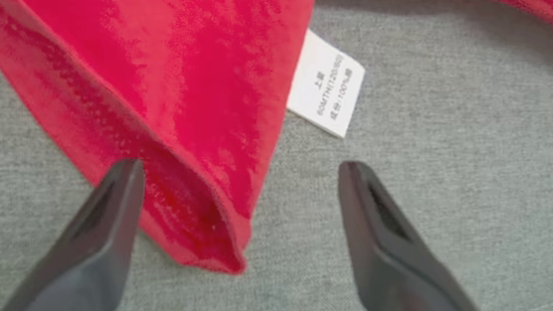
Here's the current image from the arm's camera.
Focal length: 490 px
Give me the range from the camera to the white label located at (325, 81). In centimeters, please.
15.4 cm
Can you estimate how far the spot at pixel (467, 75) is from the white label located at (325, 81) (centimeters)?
6.7 cm
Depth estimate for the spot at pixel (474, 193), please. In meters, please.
0.185 m
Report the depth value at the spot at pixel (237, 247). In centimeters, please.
12.4 cm
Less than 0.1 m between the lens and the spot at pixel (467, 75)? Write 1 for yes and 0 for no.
0
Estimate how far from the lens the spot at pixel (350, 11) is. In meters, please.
0.165 m
